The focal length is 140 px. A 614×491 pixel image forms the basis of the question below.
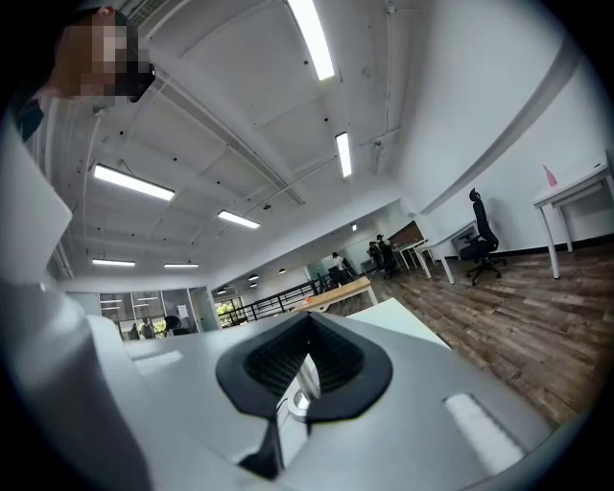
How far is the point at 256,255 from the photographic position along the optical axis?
4.753 metres

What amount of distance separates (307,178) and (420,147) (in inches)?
104.90

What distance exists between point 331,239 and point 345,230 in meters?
0.638

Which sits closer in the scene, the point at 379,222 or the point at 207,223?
the point at 207,223

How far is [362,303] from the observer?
128.85 inches

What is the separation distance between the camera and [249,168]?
107.08 inches

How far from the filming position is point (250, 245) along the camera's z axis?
191.04 inches

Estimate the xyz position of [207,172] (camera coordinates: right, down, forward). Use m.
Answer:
(-2.034, -1.365, 2.318)

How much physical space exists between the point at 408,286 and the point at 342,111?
382.1 cm

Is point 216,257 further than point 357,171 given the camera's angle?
Yes

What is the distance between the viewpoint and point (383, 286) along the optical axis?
3.915 metres

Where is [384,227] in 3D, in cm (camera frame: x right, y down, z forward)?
(269.3, -49.1, 492.2)

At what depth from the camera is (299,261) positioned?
16.770 feet

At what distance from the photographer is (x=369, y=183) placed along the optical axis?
3974 millimetres

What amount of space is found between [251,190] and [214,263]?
3.817 meters

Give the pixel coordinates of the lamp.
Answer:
(299, 396)

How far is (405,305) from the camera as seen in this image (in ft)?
6.878

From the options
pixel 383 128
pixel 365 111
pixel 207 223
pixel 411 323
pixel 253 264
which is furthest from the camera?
pixel 253 264
